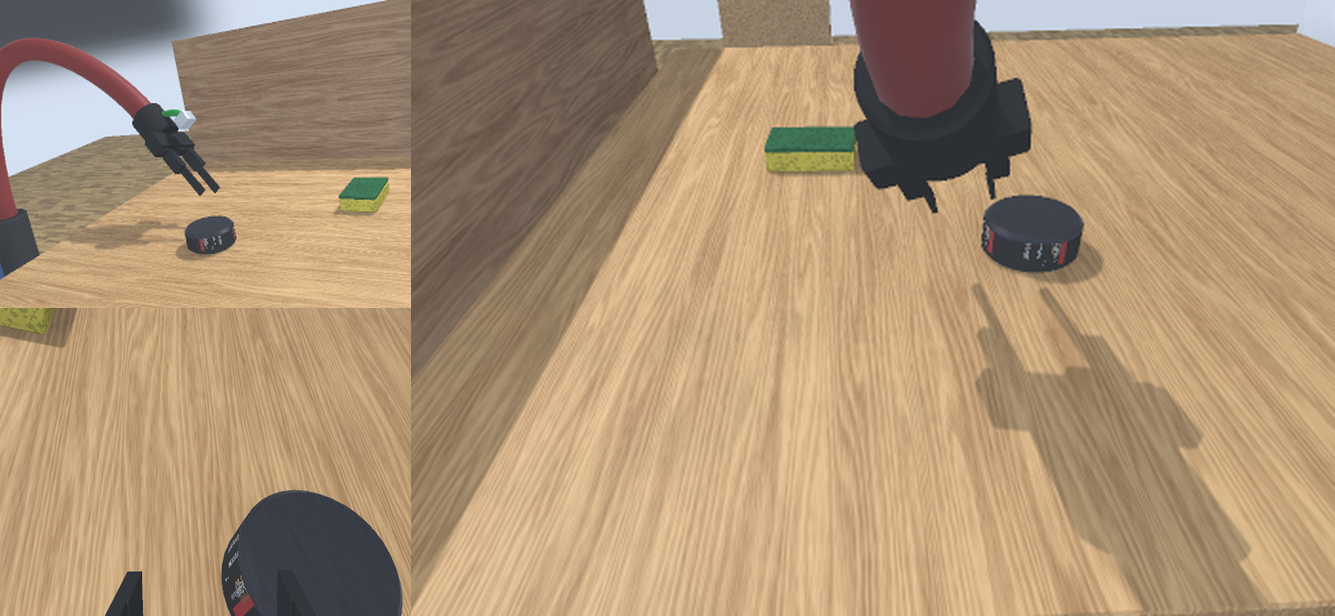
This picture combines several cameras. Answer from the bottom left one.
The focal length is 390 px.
So how far away from us is the can at pixel (x=316, y=555) in this picture, in cm? No need to be exact. Digits only.
18
Note to self: check how much farther point (x=43, y=362) is from the camera than point (x=274, y=544). Measure in cm. No need to be exact. Digits only.
8
Is point (x=103, y=312) or point (x=215, y=604) the nearer one?
point (x=215, y=604)
Camera-to-point (x=200, y=372) range, in cm? No need to be exact. Digits only.
30
